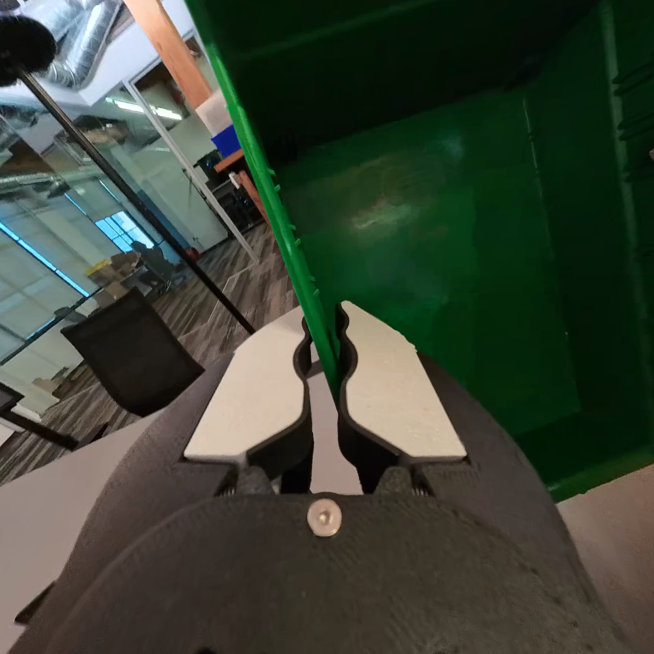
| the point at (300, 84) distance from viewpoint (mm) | 130 |
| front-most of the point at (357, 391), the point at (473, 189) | point at (357, 391) |
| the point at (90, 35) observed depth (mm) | 2401 |
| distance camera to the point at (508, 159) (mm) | 186 |
